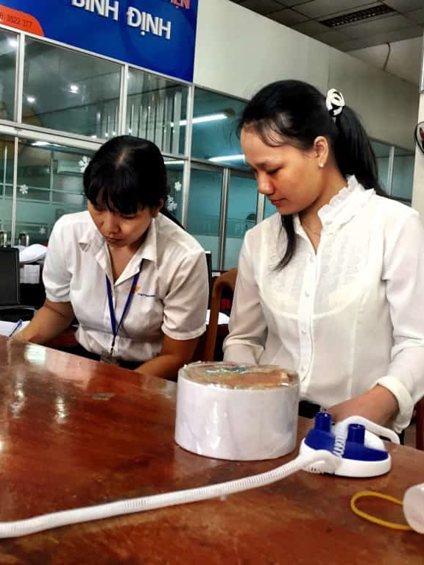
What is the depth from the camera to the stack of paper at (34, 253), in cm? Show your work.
Edges: (18, 255), (47, 251)
Real size parallel to the image plane ~ 14.0 cm
Apparent size = sqrt((47 - 18)**2 + (255 - 251)**2) = 29 px
Focal length ~ 610 px
Depth = focal length * real size / apparent size = 610 * 14.0 / 29 = 294.5 cm
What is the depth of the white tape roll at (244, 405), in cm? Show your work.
Edges: (175, 412), (298, 412)
Real size parallel to the image plane ~ 12.6 cm
Apparent size = 298 - 175 = 123 px
Depth = focal length * real size / apparent size = 610 * 12.6 / 123 = 62.5 cm
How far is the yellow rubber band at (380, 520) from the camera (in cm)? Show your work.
Edges: (351, 510), (409, 526)
Real size parallel to the image plane ~ 5.2 cm
Apparent size = sqrt((409 - 351)**2 + (526 - 510)**2) = 60 px
Depth = focal length * real size / apparent size = 610 * 5.2 / 60 = 52.9 cm
